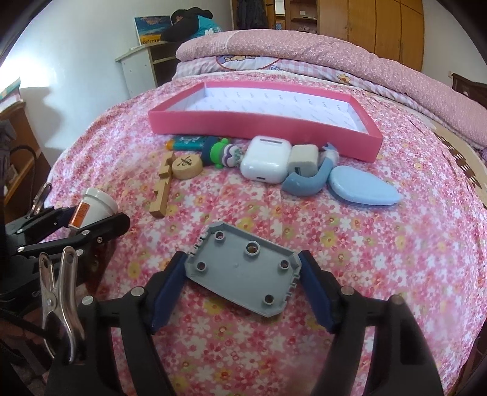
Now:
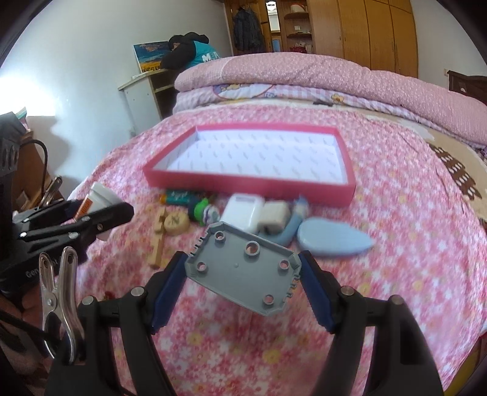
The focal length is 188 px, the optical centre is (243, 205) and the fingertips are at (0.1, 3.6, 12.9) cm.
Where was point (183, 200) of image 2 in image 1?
[194, 144]
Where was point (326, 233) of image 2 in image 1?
[358, 182]
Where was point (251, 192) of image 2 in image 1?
[275, 137]
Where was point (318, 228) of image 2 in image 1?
[350, 176]
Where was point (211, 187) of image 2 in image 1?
[228, 133]
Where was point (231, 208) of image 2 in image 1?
[255, 148]
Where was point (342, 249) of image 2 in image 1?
[375, 199]
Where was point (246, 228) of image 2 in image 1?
[273, 169]
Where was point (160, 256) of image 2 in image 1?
[166, 203]
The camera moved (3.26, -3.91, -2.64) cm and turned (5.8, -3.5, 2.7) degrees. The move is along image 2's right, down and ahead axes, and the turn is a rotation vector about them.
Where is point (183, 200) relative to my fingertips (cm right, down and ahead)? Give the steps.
Match in image 1: (194, 144)
Lens distortion: too large to triangulate
Depth by eye ≈ 23.2 cm
Right of the camera ≈ -7.8 cm
Down from the camera ≈ -0.7 cm
From the fingertips = (right, down, depth) − fingertips = (-7.8, -0.7, 23.2) − (0.1, 3.6, 12.9) = (-7.9, -4.3, 10.3) cm
Between the fingers? no
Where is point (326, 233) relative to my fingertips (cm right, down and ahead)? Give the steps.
Match in image 1: (358, 182)
Lens distortion: too large to triangulate
Depth by eye ≈ 16.7 cm
Right of the camera ≈ 7.9 cm
Down from the camera ≈ 2.7 cm
From the fingertips = (right, down, depth) − fingertips = (7.9, 2.7, 16.7) − (0.1, 3.6, 12.9) = (7.8, -0.9, 3.8) cm
Between the fingers? no
